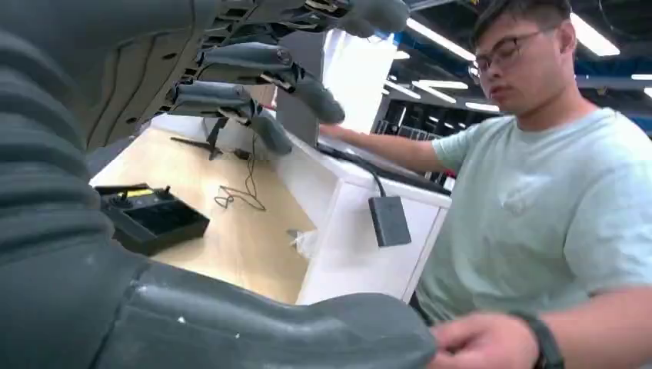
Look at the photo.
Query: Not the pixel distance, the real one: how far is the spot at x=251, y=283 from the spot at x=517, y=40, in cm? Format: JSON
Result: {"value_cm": 59}
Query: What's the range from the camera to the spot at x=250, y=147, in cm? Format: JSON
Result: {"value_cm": 168}
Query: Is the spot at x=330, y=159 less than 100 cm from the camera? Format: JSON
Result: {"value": true}
